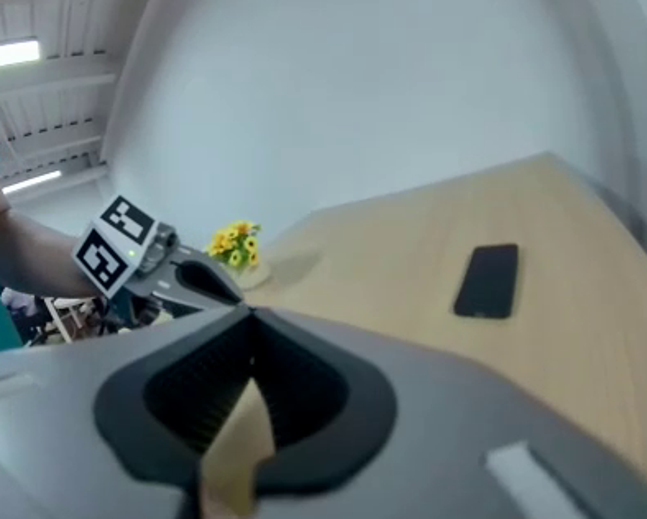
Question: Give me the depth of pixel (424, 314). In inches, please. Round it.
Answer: 14 inches, roughly.

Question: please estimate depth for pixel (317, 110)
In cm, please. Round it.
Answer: That's 95 centimeters.

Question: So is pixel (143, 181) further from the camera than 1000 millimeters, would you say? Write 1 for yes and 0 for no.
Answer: 1

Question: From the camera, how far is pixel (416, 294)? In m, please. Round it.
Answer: Somewhere near 0.40 meters.

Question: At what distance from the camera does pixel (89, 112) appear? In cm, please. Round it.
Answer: 217 centimeters.

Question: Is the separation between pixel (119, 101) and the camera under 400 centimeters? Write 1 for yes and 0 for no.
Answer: 1

